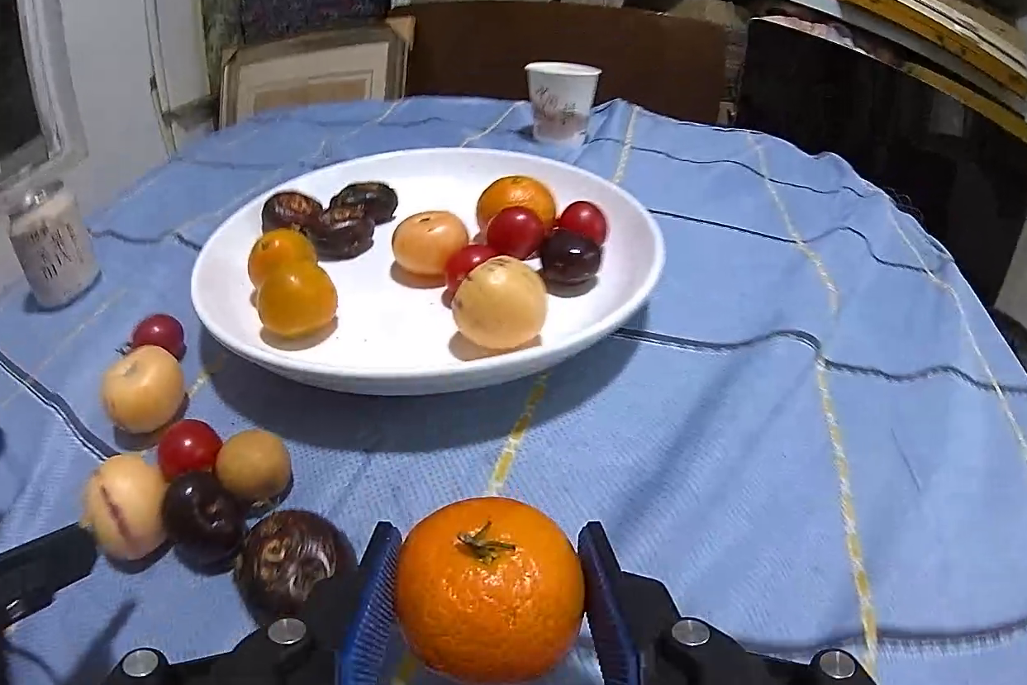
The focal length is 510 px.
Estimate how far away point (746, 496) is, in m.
0.178
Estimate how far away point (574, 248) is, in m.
0.245
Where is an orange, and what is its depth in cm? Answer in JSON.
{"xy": [490, 580], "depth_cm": 9.7}
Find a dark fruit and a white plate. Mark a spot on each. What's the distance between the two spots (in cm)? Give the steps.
Dark fruit: at (568, 255), depth ≈ 24.5 cm
White plate: at (394, 341), depth ≈ 23.2 cm
Difference in the image plane ≈ 9.5 cm
Depth difference = 24.5 - 23.2 = 1.3 cm
Distance = √(difference in the image plane² + depth difference²) = √(9.5² + 1.3²) = 9.6 cm
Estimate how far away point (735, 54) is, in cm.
93.7
